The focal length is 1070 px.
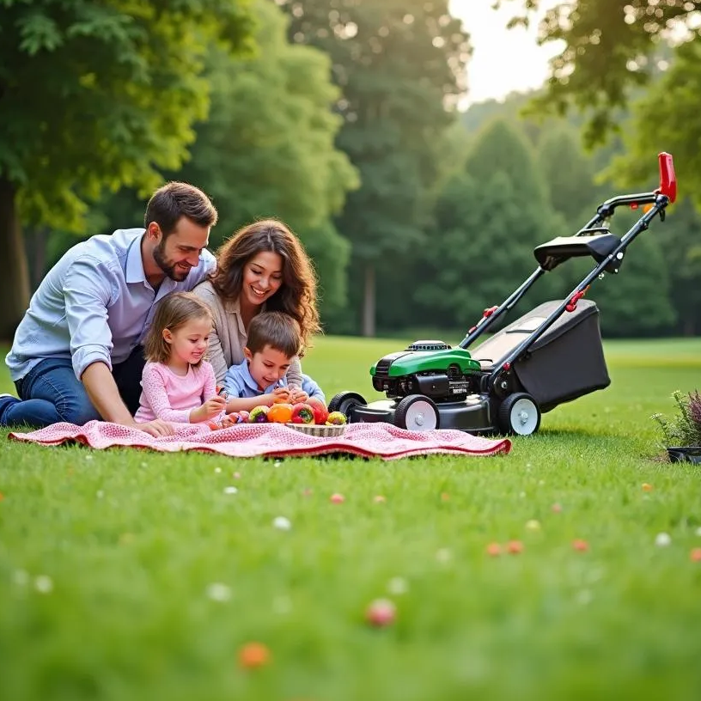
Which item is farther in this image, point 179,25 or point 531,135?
point 531,135

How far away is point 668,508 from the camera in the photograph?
3857 mm

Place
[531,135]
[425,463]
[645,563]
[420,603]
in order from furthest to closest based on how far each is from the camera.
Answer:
1. [531,135]
2. [425,463]
3. [645,563]
4. [420,603]

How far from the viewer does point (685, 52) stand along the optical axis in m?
19.3

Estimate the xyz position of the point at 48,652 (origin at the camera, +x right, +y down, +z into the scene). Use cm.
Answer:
(-58, 58, 209)

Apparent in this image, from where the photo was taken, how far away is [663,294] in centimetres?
4936

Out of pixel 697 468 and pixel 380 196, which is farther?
pixel 380 196

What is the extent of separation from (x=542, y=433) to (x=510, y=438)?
0.79m

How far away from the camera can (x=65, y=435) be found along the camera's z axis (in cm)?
537

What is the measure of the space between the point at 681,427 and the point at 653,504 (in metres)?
2.23

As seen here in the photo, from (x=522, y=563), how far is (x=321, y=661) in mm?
959

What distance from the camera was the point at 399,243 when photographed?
44853mm

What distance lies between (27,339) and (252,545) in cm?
391

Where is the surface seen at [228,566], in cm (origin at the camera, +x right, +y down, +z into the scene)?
(-32, 56, 279)

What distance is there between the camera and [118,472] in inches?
171

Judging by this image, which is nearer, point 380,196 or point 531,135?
point 380,196

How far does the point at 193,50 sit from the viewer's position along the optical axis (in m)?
20.0

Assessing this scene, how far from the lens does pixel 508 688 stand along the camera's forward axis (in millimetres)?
1982

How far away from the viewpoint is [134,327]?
253 inches

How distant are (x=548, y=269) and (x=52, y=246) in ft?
93.2

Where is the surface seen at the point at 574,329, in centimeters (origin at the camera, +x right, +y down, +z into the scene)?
(154, -14, 733)

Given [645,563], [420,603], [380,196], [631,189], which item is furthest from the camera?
[380,196]

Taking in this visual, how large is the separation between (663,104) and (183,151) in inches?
361
